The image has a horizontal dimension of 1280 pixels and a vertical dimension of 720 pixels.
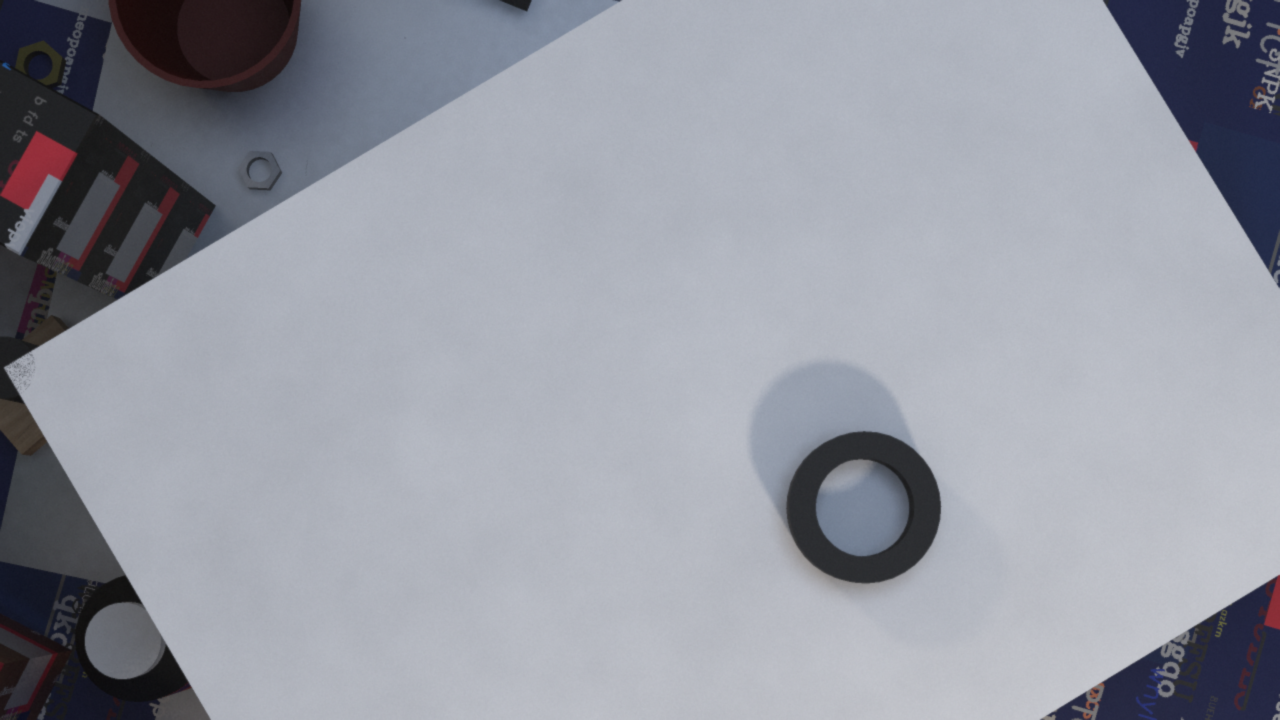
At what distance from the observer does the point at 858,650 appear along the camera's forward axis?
1.01 metres

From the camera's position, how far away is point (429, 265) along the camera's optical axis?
1.02 m

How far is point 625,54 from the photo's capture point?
3.366 ft

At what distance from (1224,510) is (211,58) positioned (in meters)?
0.54

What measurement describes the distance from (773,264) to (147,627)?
0.33m

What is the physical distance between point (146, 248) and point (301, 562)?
0.28m

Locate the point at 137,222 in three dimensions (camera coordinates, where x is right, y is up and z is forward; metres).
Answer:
(-0.198, 0.054, 1.210)

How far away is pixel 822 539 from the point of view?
3.273 feet

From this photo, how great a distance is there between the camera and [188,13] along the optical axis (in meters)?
1.35

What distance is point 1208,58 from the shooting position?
1.35 meters

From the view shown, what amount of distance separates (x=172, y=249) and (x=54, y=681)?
0.642 ft

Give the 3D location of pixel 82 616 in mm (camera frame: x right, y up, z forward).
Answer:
(-226, -104, 1245)

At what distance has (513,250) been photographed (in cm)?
102.2

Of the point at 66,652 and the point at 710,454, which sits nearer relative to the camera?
the point at 710,454

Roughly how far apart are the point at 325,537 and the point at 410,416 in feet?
0.16

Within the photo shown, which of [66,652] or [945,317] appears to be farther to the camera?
[66,652]

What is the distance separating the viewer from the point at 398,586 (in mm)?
1016

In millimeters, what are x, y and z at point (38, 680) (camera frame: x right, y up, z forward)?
(-252, -135, 1289)

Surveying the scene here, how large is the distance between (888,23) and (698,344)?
125 millimetres

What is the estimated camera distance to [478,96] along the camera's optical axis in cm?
102.5
